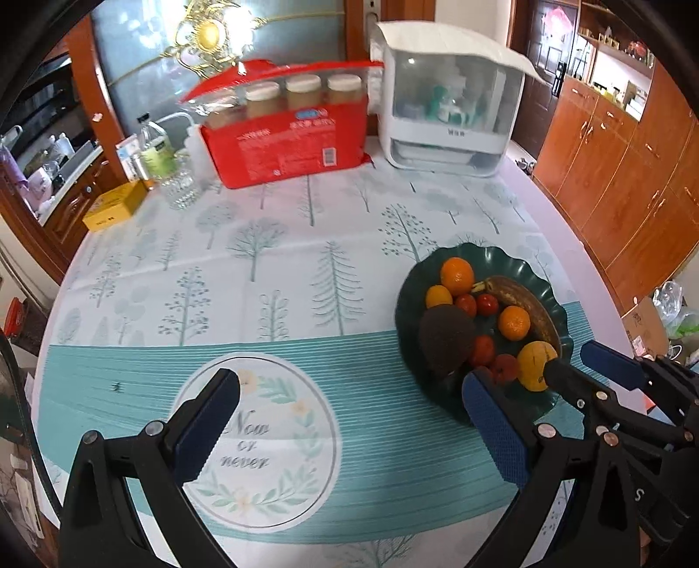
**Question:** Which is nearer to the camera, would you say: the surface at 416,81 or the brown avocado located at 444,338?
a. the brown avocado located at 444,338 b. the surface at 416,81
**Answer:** a

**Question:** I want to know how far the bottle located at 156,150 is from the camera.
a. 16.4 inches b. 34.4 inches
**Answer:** a

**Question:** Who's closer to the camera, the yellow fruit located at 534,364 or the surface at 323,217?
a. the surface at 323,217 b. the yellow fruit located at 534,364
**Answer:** b

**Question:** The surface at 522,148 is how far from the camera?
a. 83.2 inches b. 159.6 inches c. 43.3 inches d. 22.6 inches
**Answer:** a

